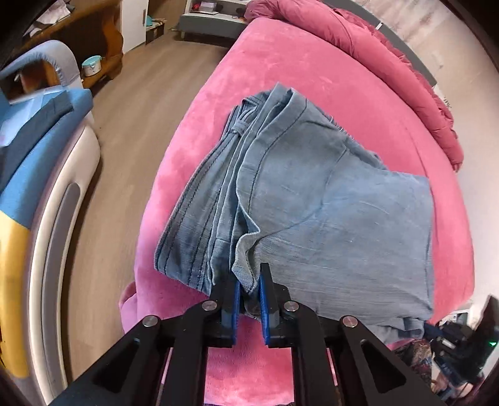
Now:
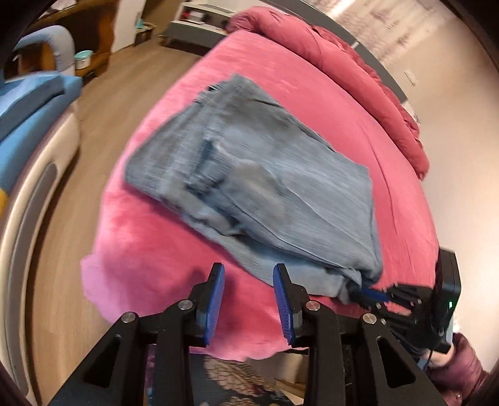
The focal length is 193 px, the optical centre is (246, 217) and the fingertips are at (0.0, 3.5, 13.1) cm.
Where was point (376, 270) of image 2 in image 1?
[427, 312]
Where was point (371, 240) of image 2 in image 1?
[425, 276]
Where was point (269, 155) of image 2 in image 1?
[317, 195]
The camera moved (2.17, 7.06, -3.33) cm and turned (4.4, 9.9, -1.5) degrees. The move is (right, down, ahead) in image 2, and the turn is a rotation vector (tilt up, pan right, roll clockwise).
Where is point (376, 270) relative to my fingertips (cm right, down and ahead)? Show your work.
Same point in image 1: (427, 312)
Lens distortion: too large to triangulate
Estimated depth: about 21.5 cm
Right of the camera: about 17.9 cm
Down from the camera: about 7.4 cm
From the fingertips = (right, down, depth) - fingertips = (17.9, 7.4, 21.5) - (0.0, 3.5, 13.1) = (17.9, 3.9, 8.4) cm
Between the fingers? no
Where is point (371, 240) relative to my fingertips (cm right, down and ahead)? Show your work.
Same point in image 1: (425, 276)
Lens distortion: too large to triangulate
Estimated depth: about 23.1 cm
Right of the camera: about 17.7 cm
Down from the camera: about 3.3 cm
From the fingertips = (right, down, depth) - fingertips = (17.7, 3.3, 23.1) - (0.0, 3.5, 13.1) = (17.7, -0.2, 10.0) cm
Between the fingers? no
